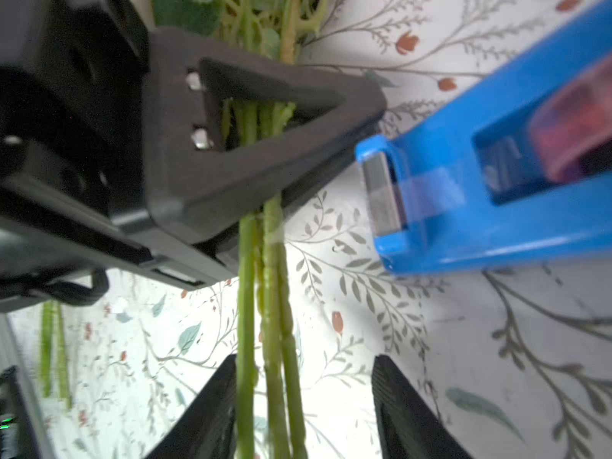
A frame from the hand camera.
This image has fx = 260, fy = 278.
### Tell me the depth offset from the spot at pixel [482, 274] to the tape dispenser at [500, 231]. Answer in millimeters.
about -28 millimeters

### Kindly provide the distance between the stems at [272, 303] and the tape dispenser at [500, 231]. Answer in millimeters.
about 70 millimeters

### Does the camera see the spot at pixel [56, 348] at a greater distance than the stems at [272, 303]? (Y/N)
Y

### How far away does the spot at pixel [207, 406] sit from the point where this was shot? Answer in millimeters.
about 70 millimeters

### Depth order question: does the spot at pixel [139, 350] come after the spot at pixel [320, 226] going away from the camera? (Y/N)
Y

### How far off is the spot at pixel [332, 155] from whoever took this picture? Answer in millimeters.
about 96 millimeters

